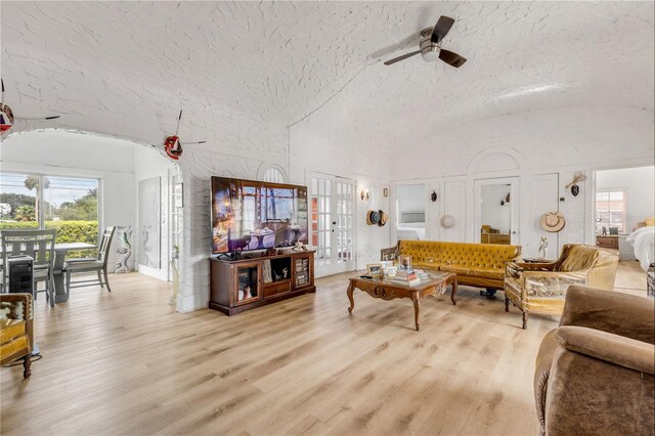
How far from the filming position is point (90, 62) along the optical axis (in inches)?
116

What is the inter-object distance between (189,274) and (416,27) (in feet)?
12.8

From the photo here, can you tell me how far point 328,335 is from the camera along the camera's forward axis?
2975mm

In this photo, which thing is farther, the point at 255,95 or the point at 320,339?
the point at 255,95

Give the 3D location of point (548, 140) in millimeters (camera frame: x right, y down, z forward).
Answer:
(4167, -1460, 5598)

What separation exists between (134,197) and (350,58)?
5.65m

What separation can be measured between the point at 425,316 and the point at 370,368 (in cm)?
145

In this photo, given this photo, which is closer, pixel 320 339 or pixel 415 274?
pixel 320 339

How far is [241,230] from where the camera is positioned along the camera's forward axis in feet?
13.2

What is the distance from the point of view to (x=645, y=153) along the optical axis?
460 centimetres

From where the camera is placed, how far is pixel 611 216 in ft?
20.3

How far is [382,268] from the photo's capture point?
3.60 meters

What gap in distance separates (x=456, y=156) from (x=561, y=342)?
6072 millimetres

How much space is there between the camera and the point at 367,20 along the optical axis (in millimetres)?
2980

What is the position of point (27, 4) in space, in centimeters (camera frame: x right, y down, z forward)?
(-231, -164, 228)

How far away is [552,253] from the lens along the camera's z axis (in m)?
5.67

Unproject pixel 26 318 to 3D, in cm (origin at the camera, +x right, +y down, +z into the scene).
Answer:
(-221, 74, 218)

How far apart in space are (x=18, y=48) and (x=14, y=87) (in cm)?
34

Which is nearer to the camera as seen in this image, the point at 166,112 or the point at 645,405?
the point at 645,405

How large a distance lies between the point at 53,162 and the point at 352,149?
5.80 meters

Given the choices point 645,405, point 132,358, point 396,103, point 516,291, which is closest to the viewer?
point 645,405

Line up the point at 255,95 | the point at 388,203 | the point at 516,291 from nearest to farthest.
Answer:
the point at 516,291, the point at 255,95, the point at 388,203

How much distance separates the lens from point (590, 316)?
5.10 ft
